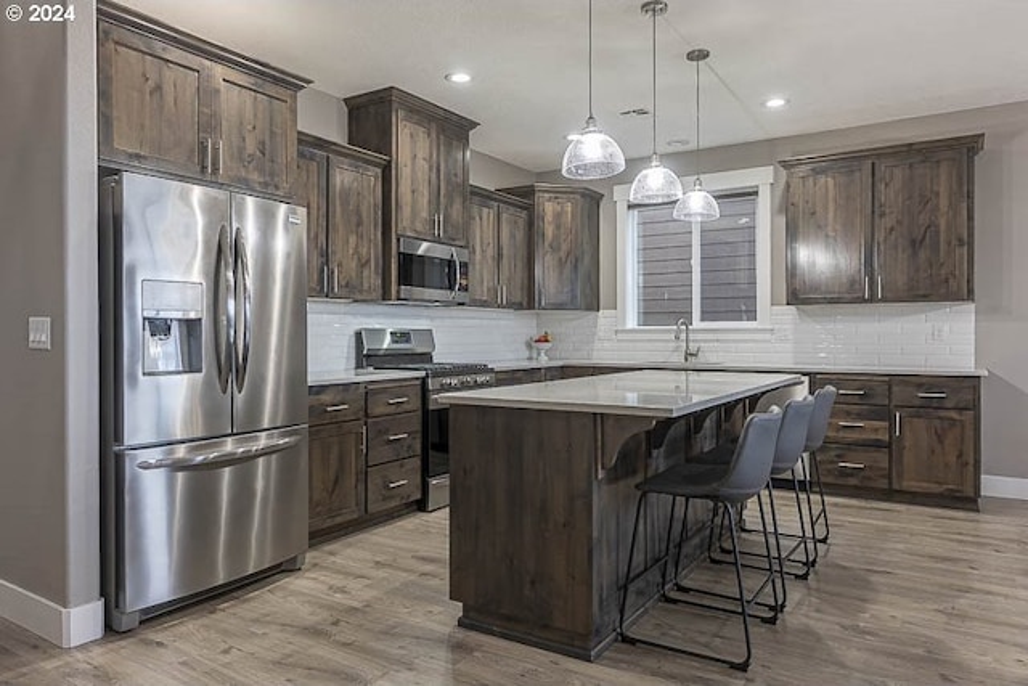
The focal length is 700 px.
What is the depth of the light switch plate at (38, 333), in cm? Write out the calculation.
Edge pixels: (39, 316), (39, 350)
Actual size ~ 13.4 cm
Apparent size = 350 - 316 = 34 px
Distance = focal length * actual size / apparent size = 700 * 13.4 / 34 = 275.9 cm
